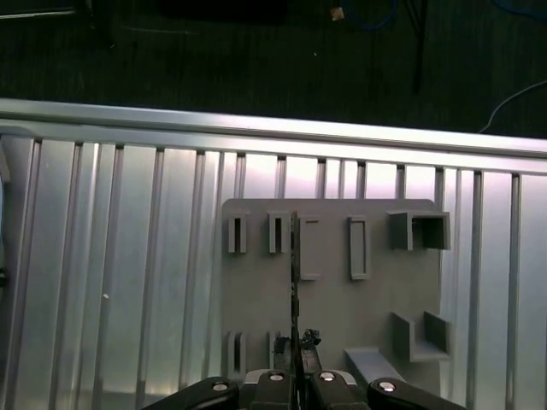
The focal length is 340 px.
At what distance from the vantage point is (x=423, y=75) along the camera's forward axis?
3.896 feet

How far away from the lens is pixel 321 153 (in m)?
0.33

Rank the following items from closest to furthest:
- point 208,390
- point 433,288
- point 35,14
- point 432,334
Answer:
point 208,390
point 432,334
point 433,288
point 35,14

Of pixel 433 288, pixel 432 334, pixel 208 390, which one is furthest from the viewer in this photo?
pixel 433 288

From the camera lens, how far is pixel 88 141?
327 mm

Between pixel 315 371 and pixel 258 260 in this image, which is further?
pixel 258 260

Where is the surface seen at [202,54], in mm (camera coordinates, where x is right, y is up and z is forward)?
(-238, 534, 1156)

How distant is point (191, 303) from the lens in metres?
0.32

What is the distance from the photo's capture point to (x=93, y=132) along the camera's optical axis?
1.072 feet

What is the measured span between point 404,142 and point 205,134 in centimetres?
19.7

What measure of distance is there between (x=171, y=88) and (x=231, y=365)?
106.0 centimetres

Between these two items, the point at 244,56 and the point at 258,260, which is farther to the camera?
the point at 244,56

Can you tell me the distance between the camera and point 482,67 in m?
1.21

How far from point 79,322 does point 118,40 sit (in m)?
1.14

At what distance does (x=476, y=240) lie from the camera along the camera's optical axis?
1.095 ft

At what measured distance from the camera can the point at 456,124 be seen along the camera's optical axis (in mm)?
1180

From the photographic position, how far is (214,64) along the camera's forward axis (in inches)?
45.44

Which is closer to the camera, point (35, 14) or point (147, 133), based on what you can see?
point (147, 133)

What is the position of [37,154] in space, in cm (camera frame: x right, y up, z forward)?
(-23.0, 5.4, 32.8)

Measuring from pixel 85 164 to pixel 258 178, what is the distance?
16.7 centimetres

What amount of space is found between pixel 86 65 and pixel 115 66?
10.1cm

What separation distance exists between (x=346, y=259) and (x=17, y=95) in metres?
1.32

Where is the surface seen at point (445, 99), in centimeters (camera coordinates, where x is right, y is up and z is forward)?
(61.1, 38.9, 118.5)
